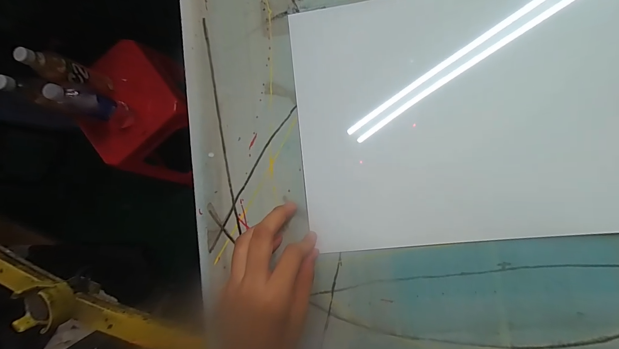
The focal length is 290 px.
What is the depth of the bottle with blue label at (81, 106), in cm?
65.9
